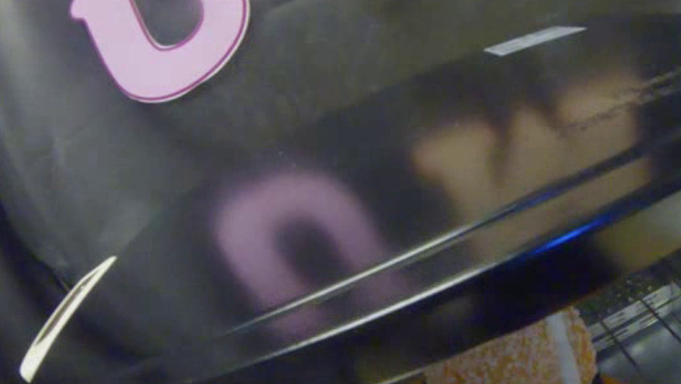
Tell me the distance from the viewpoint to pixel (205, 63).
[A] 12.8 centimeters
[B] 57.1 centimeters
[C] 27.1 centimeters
[B]
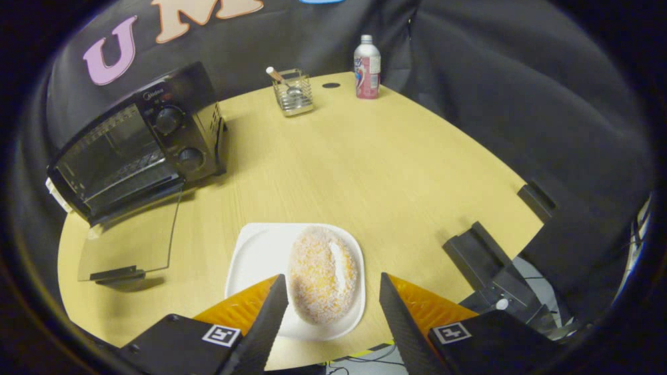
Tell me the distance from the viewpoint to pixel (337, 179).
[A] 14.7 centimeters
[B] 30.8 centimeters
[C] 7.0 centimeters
[B]
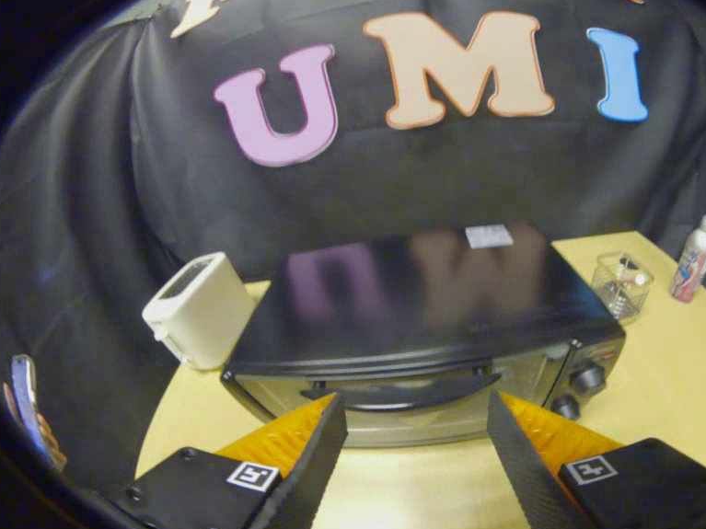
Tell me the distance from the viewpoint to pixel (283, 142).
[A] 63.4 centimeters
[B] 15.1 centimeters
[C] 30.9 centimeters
[A]
